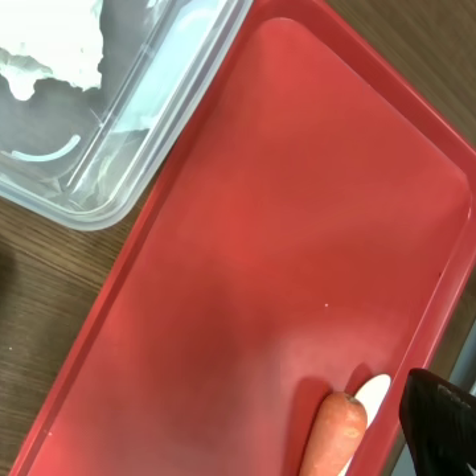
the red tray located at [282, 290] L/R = Right.
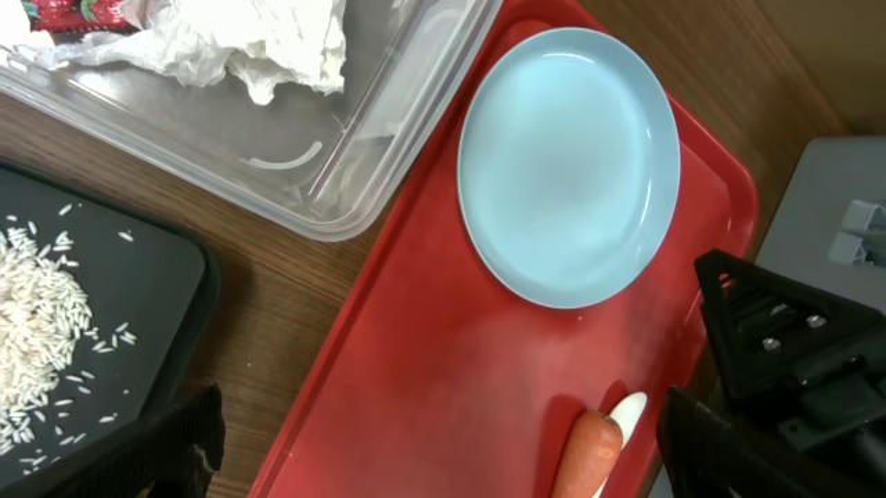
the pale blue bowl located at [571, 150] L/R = Right.
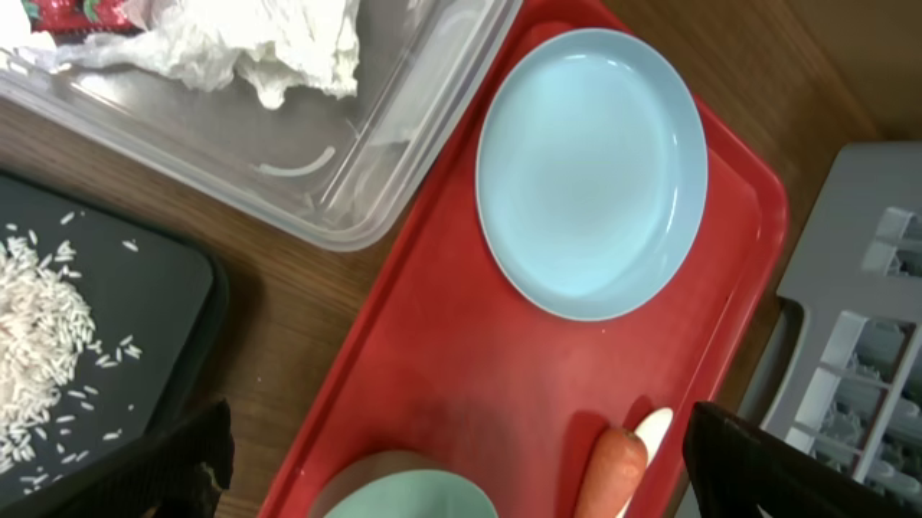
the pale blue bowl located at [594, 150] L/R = Right.
